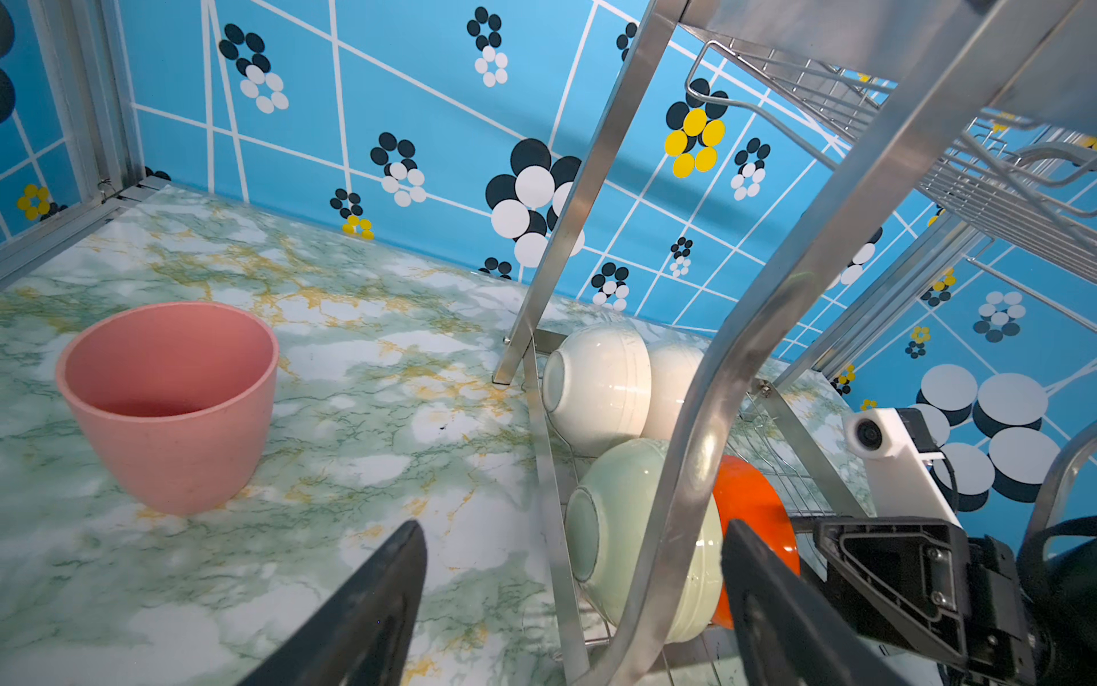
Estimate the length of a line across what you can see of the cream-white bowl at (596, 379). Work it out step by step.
Actual span ≈ 9.4 cm
Edge pixels: (546, 411), (649, 365)
Span in pixels = √((649 - 546)² + (411 - 365)²) = 113 px
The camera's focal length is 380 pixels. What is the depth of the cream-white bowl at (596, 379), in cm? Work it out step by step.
Distance from the camera = focal length × actual span / span in pixels = 380 × 9.4 / 113 = 31.6 cm
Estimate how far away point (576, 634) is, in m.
0.23
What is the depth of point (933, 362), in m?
0.76
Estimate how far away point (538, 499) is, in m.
0.35
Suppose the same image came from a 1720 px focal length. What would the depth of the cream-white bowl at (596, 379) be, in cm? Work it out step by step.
Distance from the camera = focal length × actual span / span in pixels = 1720 × 9.4 / 113 = 143.1 cm
